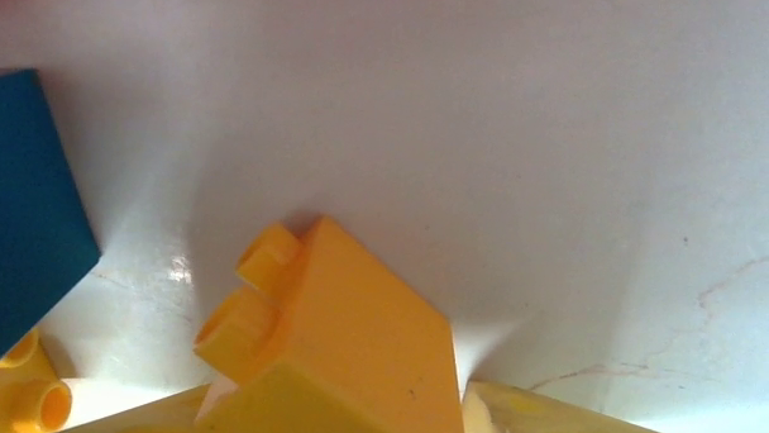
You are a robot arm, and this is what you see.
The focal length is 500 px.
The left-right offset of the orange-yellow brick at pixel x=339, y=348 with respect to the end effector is 0.4 cm to the left.
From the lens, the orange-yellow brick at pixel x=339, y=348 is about 5.8 cm away.
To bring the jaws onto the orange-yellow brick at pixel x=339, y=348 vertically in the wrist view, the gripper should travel 3.3 cm up.
